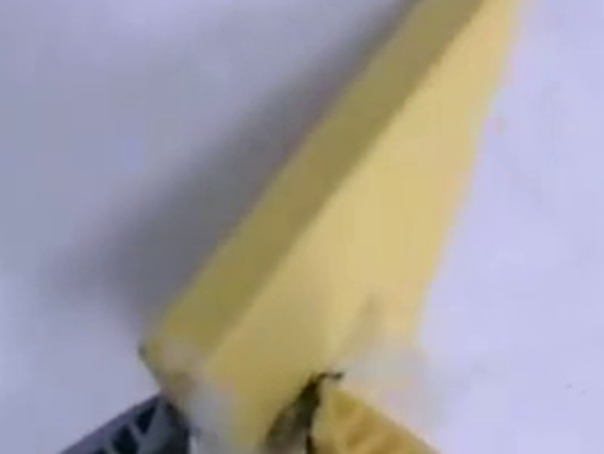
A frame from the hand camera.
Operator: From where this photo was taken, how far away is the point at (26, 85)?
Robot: It's 124 mm away.
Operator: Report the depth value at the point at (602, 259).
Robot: 135 mm from the camera.
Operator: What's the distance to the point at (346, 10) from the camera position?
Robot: Depth: 123 mm.
